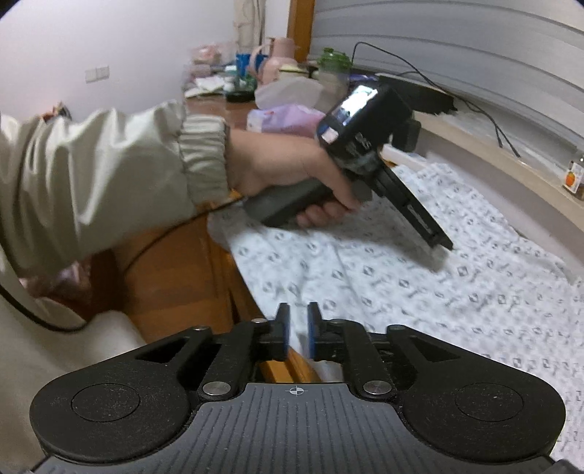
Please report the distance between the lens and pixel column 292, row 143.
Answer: About 24.9 cm.
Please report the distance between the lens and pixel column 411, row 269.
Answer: About 25.1 cm.
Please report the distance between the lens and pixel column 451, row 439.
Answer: About 3.7 cm.
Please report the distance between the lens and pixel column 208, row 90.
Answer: About 101.8 cm.
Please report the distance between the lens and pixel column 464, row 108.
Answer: About 43.8 cm.
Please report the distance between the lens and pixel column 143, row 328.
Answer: About 101.1 cm.
